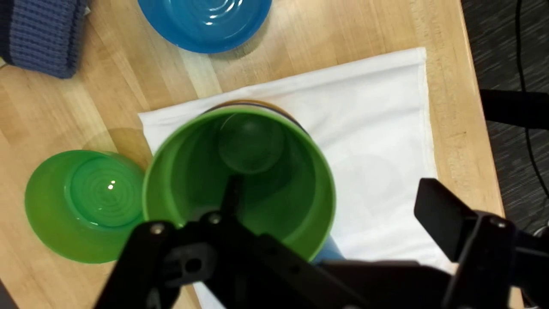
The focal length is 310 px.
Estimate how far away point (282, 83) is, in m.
0.333
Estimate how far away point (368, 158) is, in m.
0.357
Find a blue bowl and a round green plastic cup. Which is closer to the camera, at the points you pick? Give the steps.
Blue bowl: at (208, 26), depth: about 32.1 cm
Round green plastic cup: at (82, 192), depth: about 35.5 cm
Comparison: 32.1 < 35.5
Closer to the camera: blue bowl
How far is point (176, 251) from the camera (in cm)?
10.5
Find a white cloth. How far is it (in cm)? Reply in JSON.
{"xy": [357, 102], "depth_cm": 34.0}
